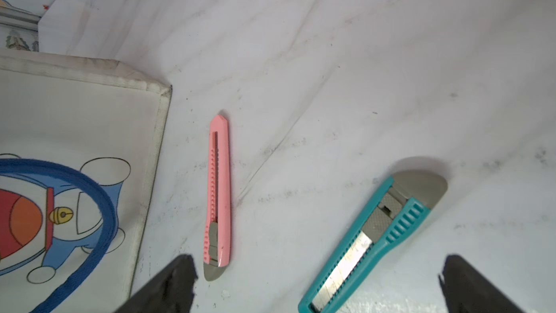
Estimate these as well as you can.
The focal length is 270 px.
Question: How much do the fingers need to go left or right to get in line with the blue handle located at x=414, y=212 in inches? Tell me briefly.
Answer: Best guess: 2.5in right.

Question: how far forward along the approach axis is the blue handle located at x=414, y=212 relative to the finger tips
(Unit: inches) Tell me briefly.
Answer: 2.8in more.

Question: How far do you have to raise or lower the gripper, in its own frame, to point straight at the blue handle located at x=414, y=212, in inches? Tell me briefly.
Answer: The gripper should go 1.6in down.

